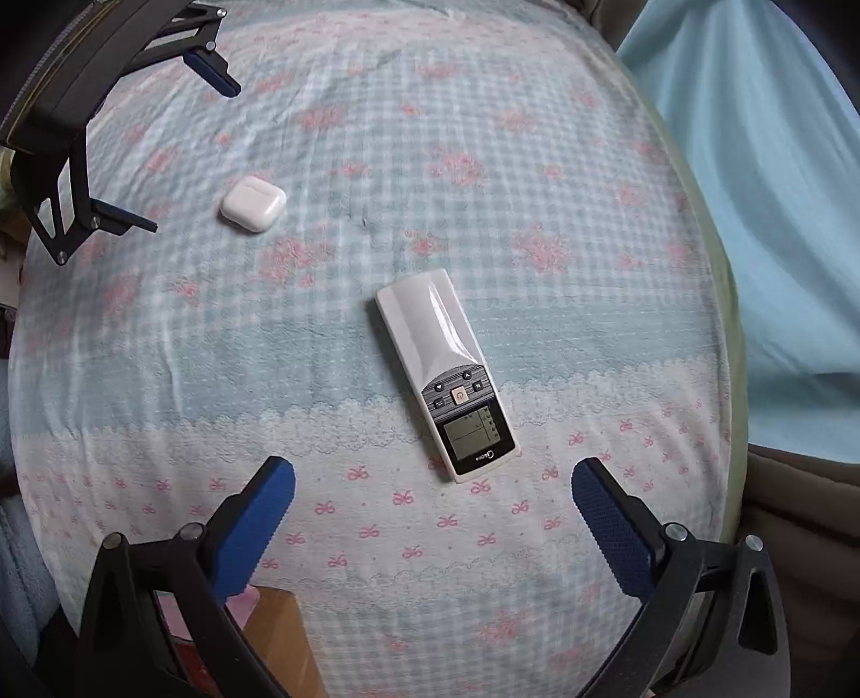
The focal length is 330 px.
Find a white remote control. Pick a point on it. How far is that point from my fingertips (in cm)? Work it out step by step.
Where the fingertips would meet: pixel (433, 457), depth ~ 12.9 cm
White remote control: pixel (422, 311), depth ~ 23.1 cm
Ahead = object depth - fingertip depth = 23.1 - 12.9 = 10.2 cm
Right of the fingertips ~ -0.7 cm
Down from the fingertips ~ -7.5 cm
Distance = sqrt(ahead**2 + right**2 + down**2) = sqrt(10.2**2 + (-0.7)**2 + (-7.5)**2) = 12.7 cm
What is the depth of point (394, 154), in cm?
25.3
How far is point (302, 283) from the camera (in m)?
0.237
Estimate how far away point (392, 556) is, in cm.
22.7
